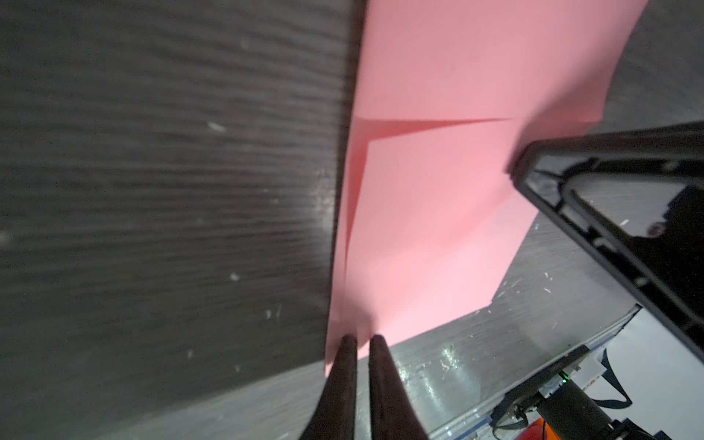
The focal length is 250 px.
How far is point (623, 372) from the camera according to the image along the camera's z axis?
0.514 m

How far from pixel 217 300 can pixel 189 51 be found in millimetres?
50

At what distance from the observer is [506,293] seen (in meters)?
0.143

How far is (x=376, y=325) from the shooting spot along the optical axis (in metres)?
0.096

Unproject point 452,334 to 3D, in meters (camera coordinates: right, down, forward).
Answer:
(0.052, 0.064, 0.137)

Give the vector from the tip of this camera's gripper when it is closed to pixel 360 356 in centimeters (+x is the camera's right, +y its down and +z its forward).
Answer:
(0.1, 0.6, 0.9)

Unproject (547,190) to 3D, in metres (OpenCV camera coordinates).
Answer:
(0.059, -0.006, 0.077)

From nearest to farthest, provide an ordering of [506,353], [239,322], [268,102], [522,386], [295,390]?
1. [268,102]
2. [239,322]
3. [295,390]
4. [506,353]
5. [522,386]

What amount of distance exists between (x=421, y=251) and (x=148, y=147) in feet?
0.251

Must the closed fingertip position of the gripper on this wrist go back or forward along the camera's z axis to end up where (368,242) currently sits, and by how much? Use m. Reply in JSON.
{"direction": "back", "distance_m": 0.021}

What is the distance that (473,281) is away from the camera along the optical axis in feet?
0.379

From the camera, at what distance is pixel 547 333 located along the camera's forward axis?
241 mm

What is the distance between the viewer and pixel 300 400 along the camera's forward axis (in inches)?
3.98

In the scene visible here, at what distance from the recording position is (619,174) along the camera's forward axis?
68 millimetres

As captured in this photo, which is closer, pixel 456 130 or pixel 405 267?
pixel 456 130

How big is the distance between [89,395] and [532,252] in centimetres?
17.3

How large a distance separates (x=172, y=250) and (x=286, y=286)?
0.093 feet

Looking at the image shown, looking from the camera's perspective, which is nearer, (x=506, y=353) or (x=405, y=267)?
(x=405, y=267)

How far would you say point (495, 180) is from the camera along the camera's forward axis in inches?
3.31

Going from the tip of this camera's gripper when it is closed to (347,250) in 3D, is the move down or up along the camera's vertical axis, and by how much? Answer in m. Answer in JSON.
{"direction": "up", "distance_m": 0.040}

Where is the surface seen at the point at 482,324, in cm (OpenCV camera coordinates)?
(7.5, 6.4, 15.0)

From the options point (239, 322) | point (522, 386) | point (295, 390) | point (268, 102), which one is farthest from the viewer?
point (522, 386)

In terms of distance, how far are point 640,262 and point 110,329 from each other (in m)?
0.137

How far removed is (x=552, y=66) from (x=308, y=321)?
100 millimetres

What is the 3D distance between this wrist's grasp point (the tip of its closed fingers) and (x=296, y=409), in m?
0.039

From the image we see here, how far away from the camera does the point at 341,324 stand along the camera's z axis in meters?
0.086

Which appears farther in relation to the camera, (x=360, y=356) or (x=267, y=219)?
(x=360, y=356)
